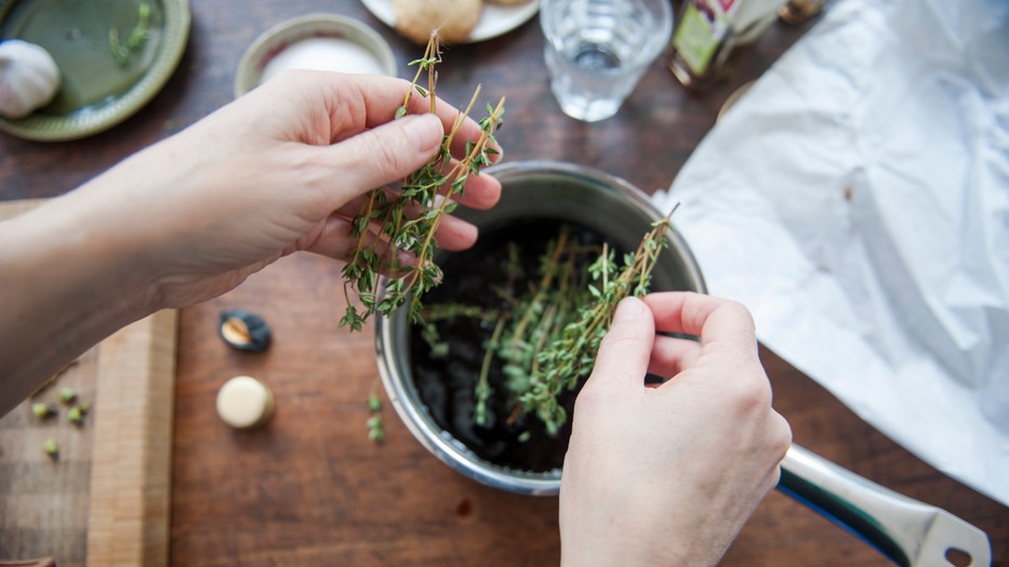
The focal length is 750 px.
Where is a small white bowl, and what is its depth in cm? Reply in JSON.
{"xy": [315, 49], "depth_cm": 51.6}
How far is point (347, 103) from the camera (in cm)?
35.5
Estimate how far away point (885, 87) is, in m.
0.475
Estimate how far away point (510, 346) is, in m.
0.421
